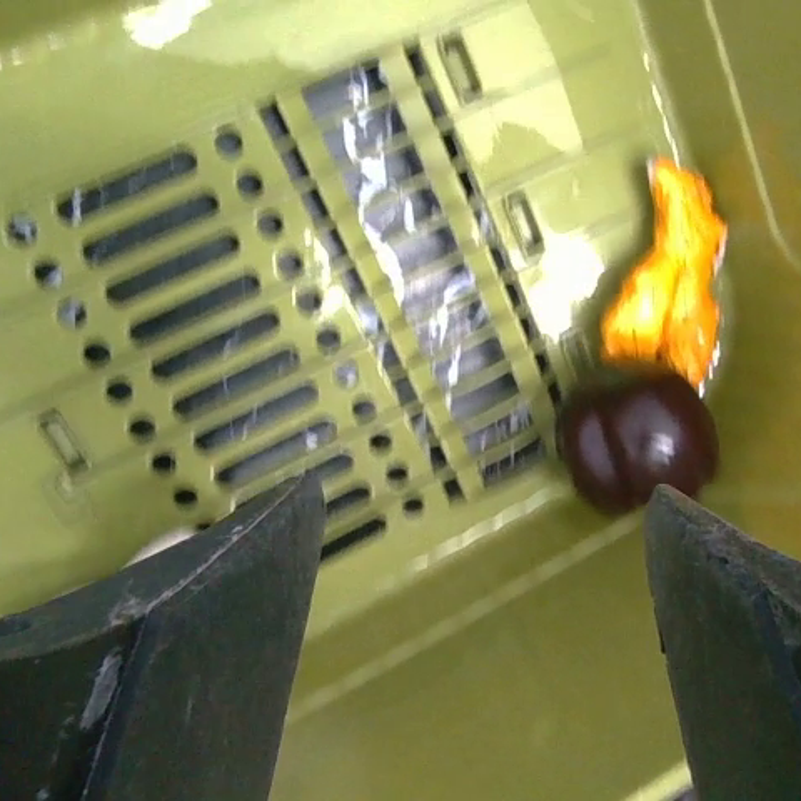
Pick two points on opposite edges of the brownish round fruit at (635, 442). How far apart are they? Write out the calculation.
Real size ≈ 6.0 cm
Opposite edges: (563, 458), (715, 425)
Size in pixels = √((715 - 563)² + (458 - 425)²) = 156 px
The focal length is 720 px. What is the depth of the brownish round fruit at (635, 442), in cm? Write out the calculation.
Depth = focal length × real size / size in pixels = 720 × 6.0 / 156 = 27.7 cm
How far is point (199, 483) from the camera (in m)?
0.282
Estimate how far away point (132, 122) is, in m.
0.250
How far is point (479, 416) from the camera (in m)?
0.311
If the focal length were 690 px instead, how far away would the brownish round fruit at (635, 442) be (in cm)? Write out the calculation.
Depth = focal length × real size / size in pixels = 690 × 6.0 / 156 = 26.5 cm
